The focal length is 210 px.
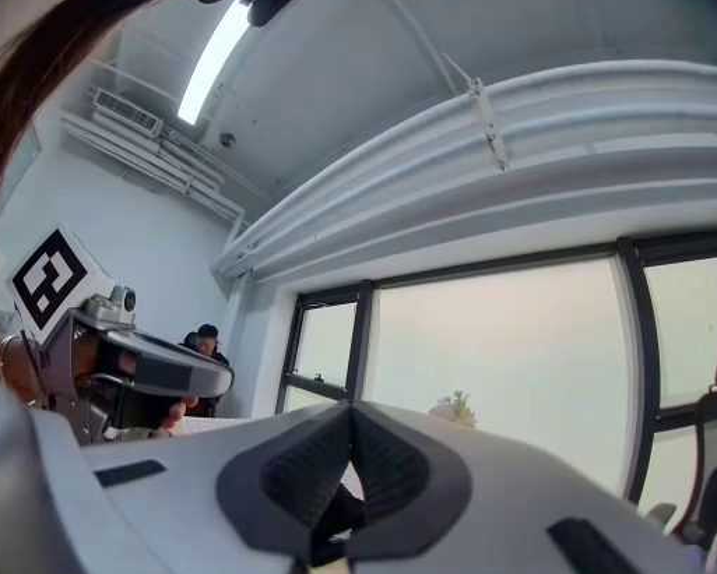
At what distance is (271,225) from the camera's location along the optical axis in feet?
4.906

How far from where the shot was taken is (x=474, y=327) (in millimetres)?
1155

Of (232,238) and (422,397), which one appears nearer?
(422,397)

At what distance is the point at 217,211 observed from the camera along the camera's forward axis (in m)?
2.412

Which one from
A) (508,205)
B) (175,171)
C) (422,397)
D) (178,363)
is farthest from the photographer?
(175,171)

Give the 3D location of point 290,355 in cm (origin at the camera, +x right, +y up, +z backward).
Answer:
(-70.3, -70.3, -203.7)

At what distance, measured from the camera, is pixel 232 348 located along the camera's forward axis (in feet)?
7.323

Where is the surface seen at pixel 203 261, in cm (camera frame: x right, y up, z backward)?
(-199.9, 34.4, -234.8)

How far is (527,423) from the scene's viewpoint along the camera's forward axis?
0.773 metres

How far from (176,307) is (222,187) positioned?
165.7cm

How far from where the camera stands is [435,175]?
0.934 meters

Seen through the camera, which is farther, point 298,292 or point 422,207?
point 298,292

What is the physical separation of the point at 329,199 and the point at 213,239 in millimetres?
2147

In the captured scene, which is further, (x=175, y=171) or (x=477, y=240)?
(x=175, y=171)

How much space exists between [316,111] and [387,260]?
1.699 meters

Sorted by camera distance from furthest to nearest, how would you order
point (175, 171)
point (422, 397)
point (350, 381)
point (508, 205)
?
point (175, 171) → point (350, 381) → point (422, 397) → point (508, 205)

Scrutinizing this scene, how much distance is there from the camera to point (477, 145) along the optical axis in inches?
29.78

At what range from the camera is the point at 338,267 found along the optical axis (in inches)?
62.73

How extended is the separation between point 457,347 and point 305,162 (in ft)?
8.222

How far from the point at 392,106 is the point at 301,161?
1.211 m

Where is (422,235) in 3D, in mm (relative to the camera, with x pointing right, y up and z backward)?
(378, 306, -1202)

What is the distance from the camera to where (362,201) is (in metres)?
1.171

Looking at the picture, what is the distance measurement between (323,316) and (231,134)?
2104mm
